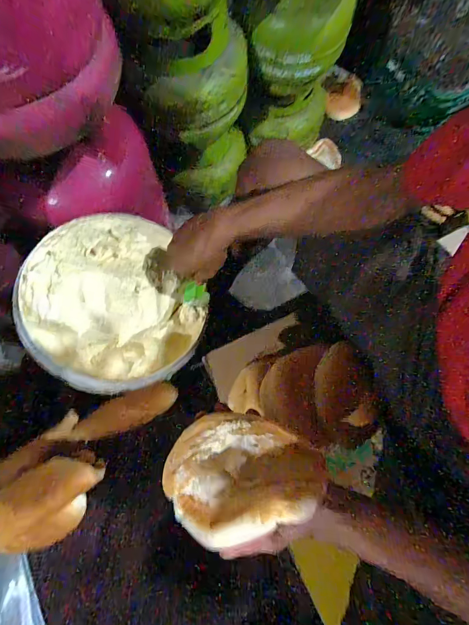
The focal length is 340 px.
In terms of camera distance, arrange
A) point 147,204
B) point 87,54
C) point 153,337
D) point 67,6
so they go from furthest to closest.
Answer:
1. point 147,204
2. point 153,337
3. point 87,54
4. point 67,6

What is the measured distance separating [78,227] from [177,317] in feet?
0.74

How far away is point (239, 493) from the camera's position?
339 millimetres

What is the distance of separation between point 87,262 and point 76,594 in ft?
1.81

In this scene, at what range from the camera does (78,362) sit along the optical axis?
567mm

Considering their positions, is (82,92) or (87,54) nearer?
(87,54)

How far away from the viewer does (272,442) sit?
1.173ft

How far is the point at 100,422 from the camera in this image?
586 mm

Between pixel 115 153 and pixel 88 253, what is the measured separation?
0.698 ft

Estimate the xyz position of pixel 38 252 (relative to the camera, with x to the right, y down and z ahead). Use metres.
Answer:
(-0.306, -0.093, 0.532)

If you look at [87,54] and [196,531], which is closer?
[196,531]

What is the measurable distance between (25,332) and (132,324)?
0.528ft

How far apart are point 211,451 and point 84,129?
55.2 centimetres

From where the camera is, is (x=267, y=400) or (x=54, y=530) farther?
(x=54, y=530)

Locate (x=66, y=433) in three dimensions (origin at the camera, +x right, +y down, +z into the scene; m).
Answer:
(-0.280, 0.202, 0.567)

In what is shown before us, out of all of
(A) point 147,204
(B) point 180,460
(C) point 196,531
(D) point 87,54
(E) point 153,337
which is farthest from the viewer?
(A) point 147,204

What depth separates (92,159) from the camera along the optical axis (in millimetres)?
620

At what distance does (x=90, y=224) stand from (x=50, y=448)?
0.37m

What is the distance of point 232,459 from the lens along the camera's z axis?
362mm

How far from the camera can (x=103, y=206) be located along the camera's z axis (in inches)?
27.74

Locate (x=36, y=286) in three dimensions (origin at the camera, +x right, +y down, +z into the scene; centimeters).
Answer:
(-29.5, -3.9, 50.7)

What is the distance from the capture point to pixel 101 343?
0.58 m

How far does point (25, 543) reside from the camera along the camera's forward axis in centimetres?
52.5
